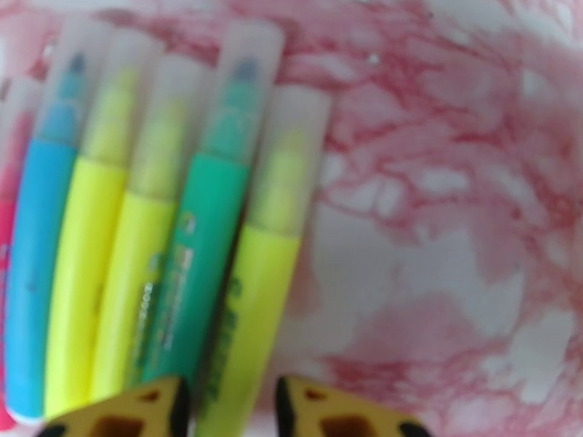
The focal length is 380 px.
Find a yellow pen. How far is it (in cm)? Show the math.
Position in the image: (286, 172)
Endpoints: (227, 286), (285, 300)
Span in pixels = √((285 - 227)² + (300 - 286)²) = 60 px
Actual span ≈ 1.5 cm
Distance = focal length × actual span / span in pixels = 380 × 1.5 / 60 = 9.5 cm
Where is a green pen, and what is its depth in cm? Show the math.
Position in the image: (210, 207)
Endpoints: (182, 195), (240, 211)
Span in pixels = √((240 - 182)² + (211 - 195)²) = 60 px
Actual span ≈ 1.5 cm
Distance = focal length × actual span / span in pixels = 380 × 1.5 / 60 = 9.5 cm
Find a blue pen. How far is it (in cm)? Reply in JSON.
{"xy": [78, 53], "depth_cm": 10.0}
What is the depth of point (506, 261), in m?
0.10
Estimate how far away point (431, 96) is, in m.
0.10
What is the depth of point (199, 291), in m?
0.09
